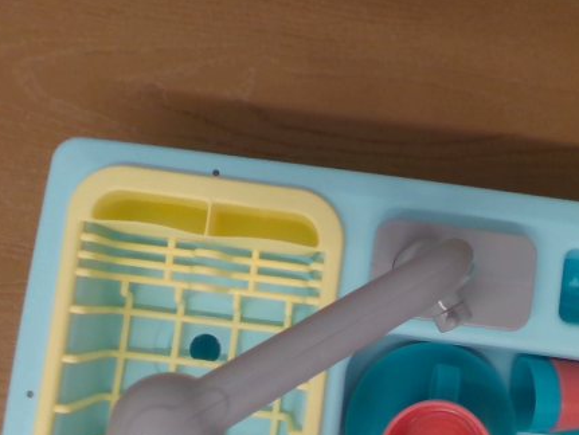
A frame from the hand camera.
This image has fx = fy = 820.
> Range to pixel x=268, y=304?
Roughly 18.8 inches.
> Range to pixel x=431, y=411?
Roughly 16.9 inches.
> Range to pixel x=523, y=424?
Roughly 17.9 inches.
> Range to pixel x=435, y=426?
Roughly 17.4 inches.
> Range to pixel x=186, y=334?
Roughly 18.9 inches.
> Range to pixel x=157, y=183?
Roughly 17.1 inches.
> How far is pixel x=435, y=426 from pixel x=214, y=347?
5.3 inches
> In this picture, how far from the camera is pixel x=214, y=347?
18.9 inches, roughly.
